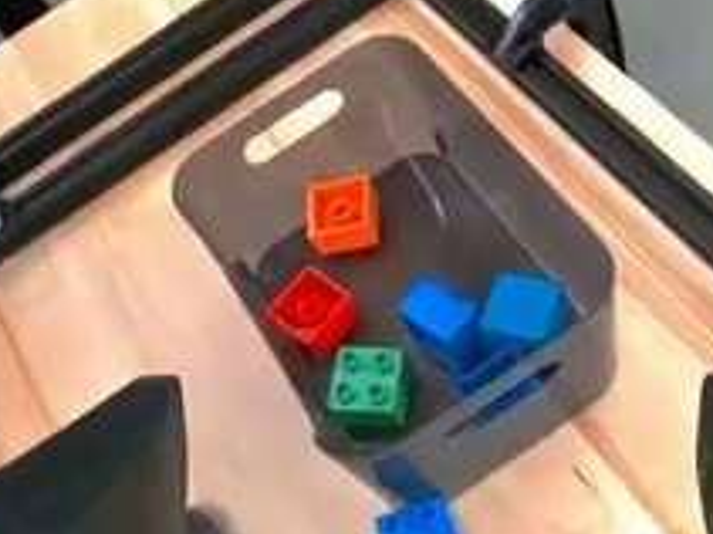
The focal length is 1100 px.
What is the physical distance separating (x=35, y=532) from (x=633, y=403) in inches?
17.19

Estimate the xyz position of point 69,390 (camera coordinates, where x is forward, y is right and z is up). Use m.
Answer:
(0.585, -0.153, -0.065)

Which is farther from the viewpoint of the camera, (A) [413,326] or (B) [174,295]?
(B) [174,295]

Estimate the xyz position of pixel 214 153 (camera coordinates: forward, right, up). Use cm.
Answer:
(53.8, -7.0, 5.6)

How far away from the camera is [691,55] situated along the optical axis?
1.645m

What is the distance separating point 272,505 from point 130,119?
262 mm

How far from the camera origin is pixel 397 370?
0.493 meters

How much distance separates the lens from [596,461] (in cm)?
47.5

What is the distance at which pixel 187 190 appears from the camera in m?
0.539

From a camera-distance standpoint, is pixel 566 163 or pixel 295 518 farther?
pixel 566 163

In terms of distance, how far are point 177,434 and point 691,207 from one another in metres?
0.448

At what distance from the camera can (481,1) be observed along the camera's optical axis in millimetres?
619

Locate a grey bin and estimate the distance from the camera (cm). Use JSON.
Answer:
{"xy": [549, 383], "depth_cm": 46.0}

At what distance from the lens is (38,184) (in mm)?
652

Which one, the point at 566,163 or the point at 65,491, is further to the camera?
the point at 566,163

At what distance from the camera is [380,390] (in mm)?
490

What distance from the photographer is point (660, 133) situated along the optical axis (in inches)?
21.28

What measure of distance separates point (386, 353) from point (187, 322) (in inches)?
5.27
